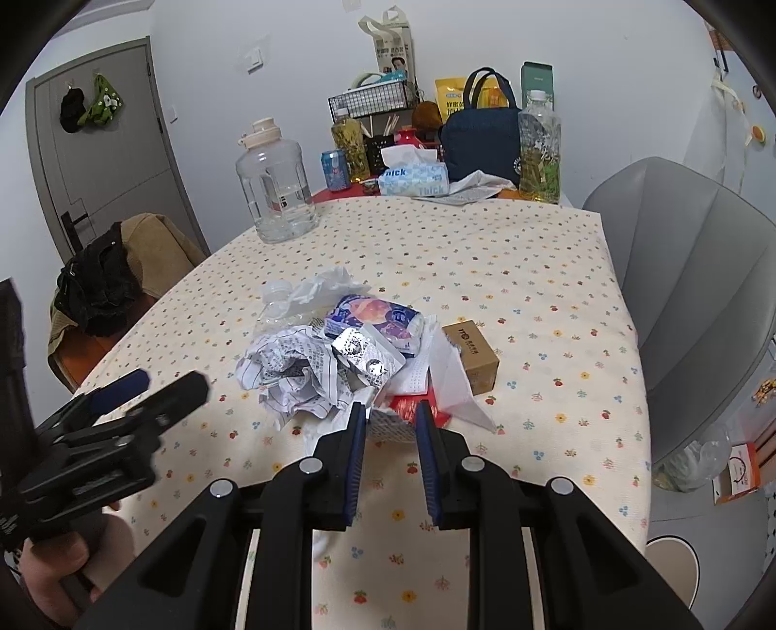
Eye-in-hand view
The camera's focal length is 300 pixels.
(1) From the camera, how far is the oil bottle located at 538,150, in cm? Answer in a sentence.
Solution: From the lens, the oil bottle located at 538,150 is about 42.1 cm away.
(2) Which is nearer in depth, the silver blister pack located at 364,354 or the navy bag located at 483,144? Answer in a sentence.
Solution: Between the silver blister pack located at 364,354 and the navy bag located at 483,144, the one that comes first in depth is the silver blister pack.
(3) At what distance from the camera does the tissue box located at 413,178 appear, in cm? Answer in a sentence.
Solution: The distance from the camera to the tissue box located at 413,178 is 52.2 cm.
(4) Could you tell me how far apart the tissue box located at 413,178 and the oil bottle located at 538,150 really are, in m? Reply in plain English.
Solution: Straight-line distance, the tissue box located at 413,178 to the oil bottle located at 538,150: 0.250 m.
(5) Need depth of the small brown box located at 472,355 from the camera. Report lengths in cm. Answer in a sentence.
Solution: The small brown box located at 472,355 lies at roughly 18.9 cm from the camera.
